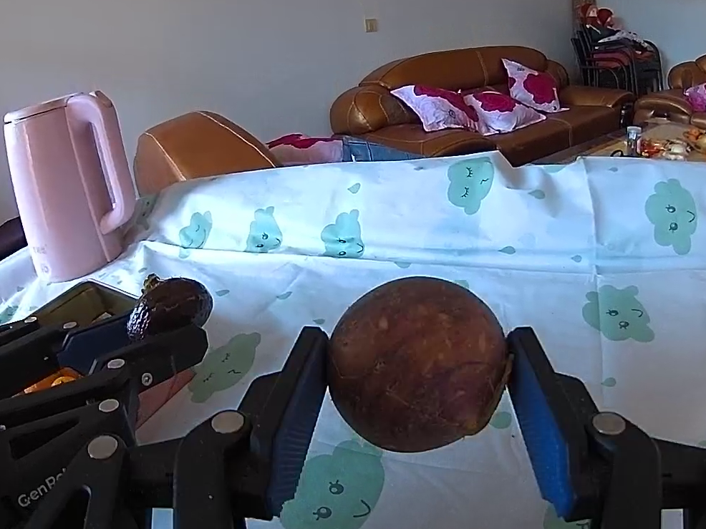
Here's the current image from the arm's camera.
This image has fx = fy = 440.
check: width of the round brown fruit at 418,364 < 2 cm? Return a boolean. False
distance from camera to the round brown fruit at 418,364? The round brown fruit at 418,364 sits about 98 mm away.
